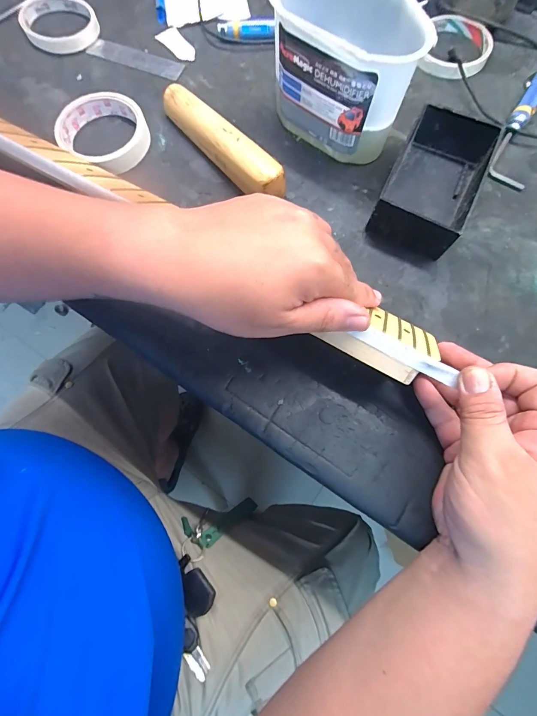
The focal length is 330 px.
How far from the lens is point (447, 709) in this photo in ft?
0.605

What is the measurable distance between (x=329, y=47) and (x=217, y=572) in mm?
555

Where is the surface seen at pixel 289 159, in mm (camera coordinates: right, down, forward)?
(22, -207, 346)

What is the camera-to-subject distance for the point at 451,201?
0.324m

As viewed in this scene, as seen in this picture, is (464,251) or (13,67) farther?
(13,67)

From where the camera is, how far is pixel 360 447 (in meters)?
0.268

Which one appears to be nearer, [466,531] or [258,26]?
[466,531]

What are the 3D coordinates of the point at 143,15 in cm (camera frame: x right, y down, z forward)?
(-15.0, -41.1, 39.8)

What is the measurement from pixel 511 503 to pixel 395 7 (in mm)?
371

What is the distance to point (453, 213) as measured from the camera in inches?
12.72

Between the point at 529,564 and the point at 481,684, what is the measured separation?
72 millimetres

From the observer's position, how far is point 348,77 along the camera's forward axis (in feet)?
0.873

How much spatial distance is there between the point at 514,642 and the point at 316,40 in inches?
16.61

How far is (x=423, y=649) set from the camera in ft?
0.646

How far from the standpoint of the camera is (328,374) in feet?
0.941

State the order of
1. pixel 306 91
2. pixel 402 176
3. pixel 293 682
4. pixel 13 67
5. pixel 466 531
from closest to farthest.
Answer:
pixel 466 531 → pixel 293 682 → pixel 306 91 → pixel 402 176 → pixel 13 67

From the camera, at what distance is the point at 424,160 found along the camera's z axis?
1.107 feet

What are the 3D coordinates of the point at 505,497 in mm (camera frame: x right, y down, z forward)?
(132, 77, 184)

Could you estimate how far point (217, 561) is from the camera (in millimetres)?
436

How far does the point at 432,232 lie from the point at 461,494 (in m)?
0.209

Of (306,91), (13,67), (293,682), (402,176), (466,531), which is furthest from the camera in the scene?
(13,67)

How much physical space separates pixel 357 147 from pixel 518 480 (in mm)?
308
